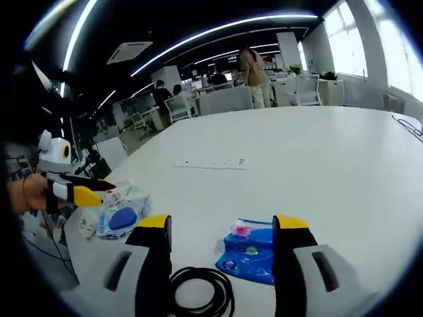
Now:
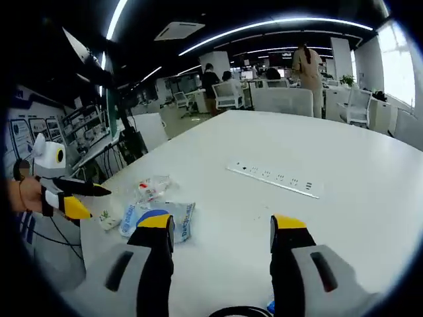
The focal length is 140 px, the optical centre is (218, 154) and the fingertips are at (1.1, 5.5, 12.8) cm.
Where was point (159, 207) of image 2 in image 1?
[124, 206]
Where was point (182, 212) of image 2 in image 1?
[141, 205]
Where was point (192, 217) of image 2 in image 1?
[149, 207]
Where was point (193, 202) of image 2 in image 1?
[148, 194]
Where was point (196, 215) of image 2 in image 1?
[152, 204]
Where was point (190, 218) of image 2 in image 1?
[148, 208]
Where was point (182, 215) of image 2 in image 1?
[141, 206]
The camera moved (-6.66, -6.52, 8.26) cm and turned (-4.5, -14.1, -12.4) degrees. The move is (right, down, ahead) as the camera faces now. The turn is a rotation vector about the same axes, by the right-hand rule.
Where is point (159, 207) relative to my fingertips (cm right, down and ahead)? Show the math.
Same point in image 1: (124, 206)
Lens distortion: noticeable, but triangulation still works here
Without the rotation = (124, 206) rotated by (4.5, 14.1, 12.4) degrees = (162, 174)
Parallax in y = 174 - 207 = -33 px
Pixels from centre = 174 - 154 = 20 px
Depth = (focal length * move down - pixels from centre * move ahead) / parallax = (140 * (-6.52) - 20 * 8.26) / (-33) = (-912.8 - 165.2) / (-33) = -1078 / (-33) = 32.7 cm
Right of the camera ~ -15.7 cm
Down from the camera ~ 14.2 cm
From the fingertips = (right, down, depth) - fingertips = (-15.7, 14.2, 32.7) - (1.1, 5.5, 12.8) = (-16.8, 8.7, 19.9) cm
Between the fingers? no
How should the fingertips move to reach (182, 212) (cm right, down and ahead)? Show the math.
Same point in image 1: (141, 205)
Lens distortion: noticeable, but triangulation still works here
Without the rotation = (141, 205) rotated by (4.5, 14.1, 12.4) degrees = (175, 176)
Parallax in y = 176 - 212 = -36 px
Pixels from centre = 176 - 154 = 22 px
Depth = (focal length * move down - pixels from centre * move ahead) / parallax = (140 * (-6.52) - 22 * 8.26) / (-36) = (-912.8 - 181.72) / (-36) = -1094.52 / (-36) = 30.4 cm
Right of the camera ~ -8.5 cm
Down from the camera ~ 14.0 cm
From the fingertips = (right, down, depth) - fingertips = (-8.5, 14.0, 30.4) - (1.1, 5.5, 12.8) = (-9.6, 8.5, 17.6) cm
Between the fingers? no
